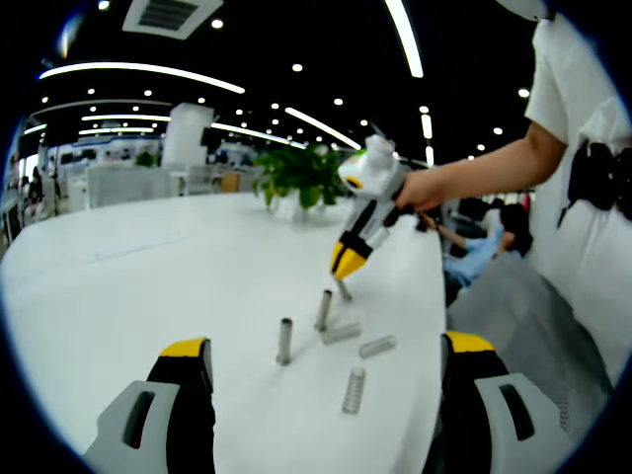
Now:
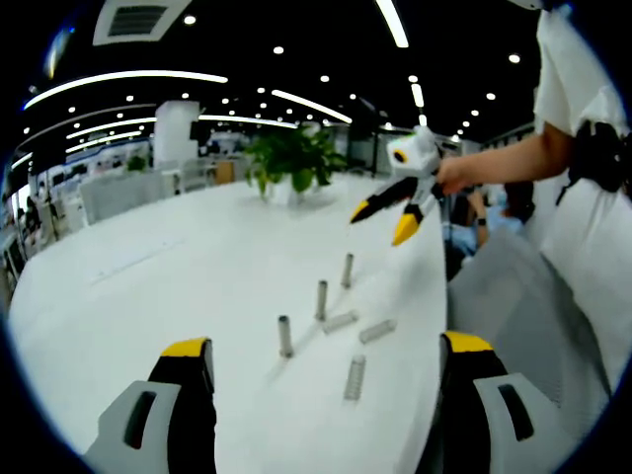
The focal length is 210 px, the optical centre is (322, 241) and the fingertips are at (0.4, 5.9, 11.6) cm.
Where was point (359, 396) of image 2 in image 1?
[358, 408]
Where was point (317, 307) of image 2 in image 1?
[319, 316]
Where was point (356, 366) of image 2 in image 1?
[356, 379]
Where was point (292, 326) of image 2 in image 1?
[294, 331]
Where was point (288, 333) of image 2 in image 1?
[289, 338]
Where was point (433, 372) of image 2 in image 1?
[433, 387]
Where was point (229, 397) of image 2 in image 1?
[228, 398]
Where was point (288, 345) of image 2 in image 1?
[287, 351]
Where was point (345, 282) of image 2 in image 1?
[347, 296]
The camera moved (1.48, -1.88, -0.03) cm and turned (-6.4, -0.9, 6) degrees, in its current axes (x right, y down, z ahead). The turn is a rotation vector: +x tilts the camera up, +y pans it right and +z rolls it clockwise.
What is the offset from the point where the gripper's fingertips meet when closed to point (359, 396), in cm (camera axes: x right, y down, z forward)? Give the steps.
In image 1: (358, 408)
Lens distortion: too large to triangulate
Estimated depth ≈ 16.6 cm
Right of the camera ≈ 3.7 cm
Down from the camera ≈ 15.4 cm
From the fingertips = (right, down, depth) - fingertips = (3.7, 15.4, 16.6) - (0.4, 5.9, 11.6) = (3.3, 9.5, 5.0) cm
Between the fingers? no
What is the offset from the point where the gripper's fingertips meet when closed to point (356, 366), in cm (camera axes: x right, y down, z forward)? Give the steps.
In image 1: (356, 379)
Lens distortion: too large to triangulate
Estimated depth ≈ 20.1 cm
Right of the camera ≈ 3.8 cm
Down from the camera ≈ 13.9 cm
From the fingertips = (right, down, depth) - fingertips = (3.8, 13.9, 20.1) - (0.4, 5.9, 11.6) = (3.4, 8.0, 8.5) cm
Between the fingers? no
